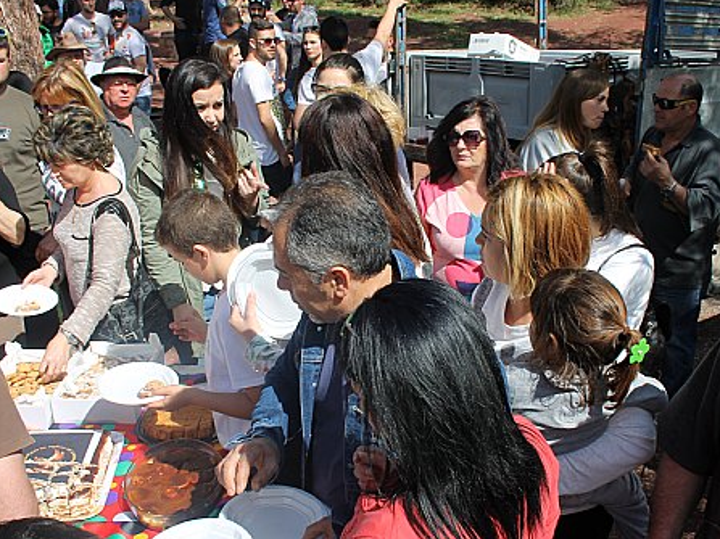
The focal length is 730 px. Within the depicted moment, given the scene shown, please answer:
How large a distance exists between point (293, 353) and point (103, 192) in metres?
1.60

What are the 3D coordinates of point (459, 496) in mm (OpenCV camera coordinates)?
(201, 458, 1448)

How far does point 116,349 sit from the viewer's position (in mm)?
3214

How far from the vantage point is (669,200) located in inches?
154

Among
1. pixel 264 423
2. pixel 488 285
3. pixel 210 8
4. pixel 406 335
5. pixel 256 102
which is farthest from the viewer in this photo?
pixel 210 8

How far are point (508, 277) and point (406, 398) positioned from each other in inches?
45.7

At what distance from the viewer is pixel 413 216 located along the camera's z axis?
125 inches

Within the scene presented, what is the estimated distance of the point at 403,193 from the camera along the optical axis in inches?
128

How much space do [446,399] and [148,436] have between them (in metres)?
1.65

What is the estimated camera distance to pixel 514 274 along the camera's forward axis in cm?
249

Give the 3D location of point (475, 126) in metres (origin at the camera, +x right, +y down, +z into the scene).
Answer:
(0.59, -0.73, 3.71)

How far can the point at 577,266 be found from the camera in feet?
8.34

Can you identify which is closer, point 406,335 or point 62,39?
point 406,335

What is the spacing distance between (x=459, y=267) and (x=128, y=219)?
159 cm

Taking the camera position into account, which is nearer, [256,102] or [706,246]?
[706,246]

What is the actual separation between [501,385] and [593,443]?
82 cm

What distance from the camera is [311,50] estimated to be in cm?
697

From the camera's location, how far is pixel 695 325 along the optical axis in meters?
4.12

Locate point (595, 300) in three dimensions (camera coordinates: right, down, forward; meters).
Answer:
(0.70, 0.09, 2.13)

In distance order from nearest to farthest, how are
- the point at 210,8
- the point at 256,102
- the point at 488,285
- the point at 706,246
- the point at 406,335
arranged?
the point at 406,335, the point at 488,285, the point at 706,246, the point at 256,102, the point at 210,8

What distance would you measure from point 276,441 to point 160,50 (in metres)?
20.1

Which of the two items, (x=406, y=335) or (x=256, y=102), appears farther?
(x=256, y=102)

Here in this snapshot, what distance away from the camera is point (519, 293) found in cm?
248
